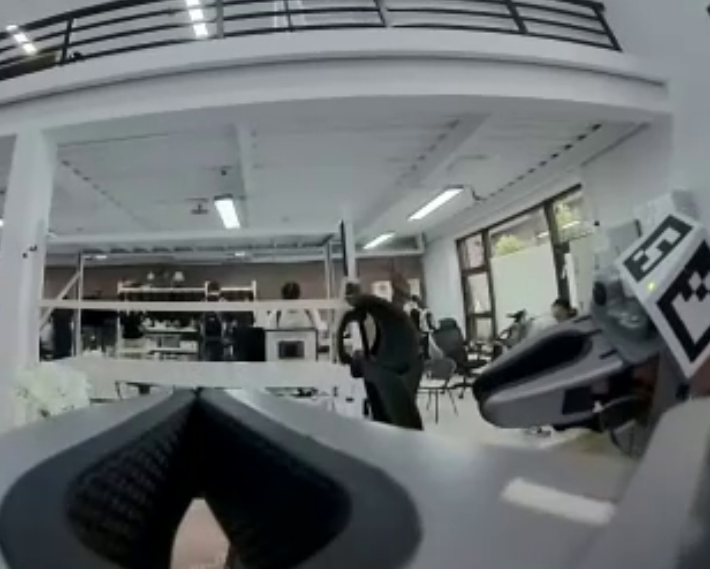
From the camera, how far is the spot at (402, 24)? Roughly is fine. Around 2.52 m.
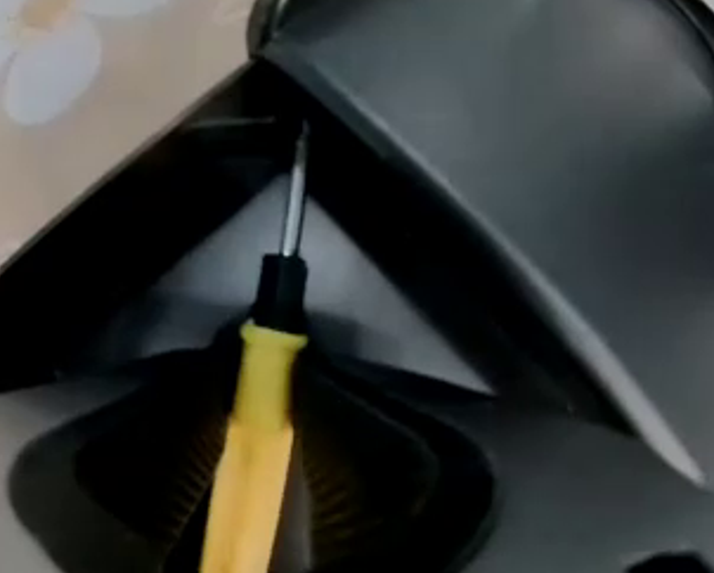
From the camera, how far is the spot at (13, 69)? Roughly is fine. Around 0.12 m.
